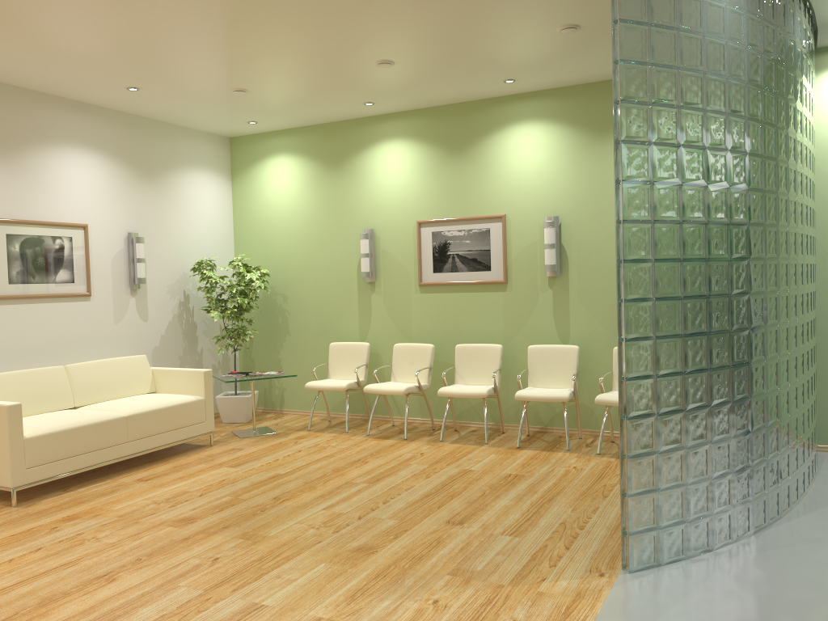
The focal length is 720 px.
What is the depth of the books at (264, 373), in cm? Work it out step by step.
Edge pixels: (248, 374), (284, 373)
True size ≈ 36.7 cm
Size in pixels = √((284 - 248)² + (374 - 373)²) = 36 px
Depth = focal length · true size / size in pixels = 720 · 36.7 / 36 = 734.0 cm
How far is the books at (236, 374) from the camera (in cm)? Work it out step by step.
Edge pixels: (223, 374), (257, 374)
True size ≈ 35.2 cm
Size in pixels = 257 - 223 = 34 px
Depth = focal length · true size / size in pixels = 720 · 35.2 / 34 = 745.4 cm
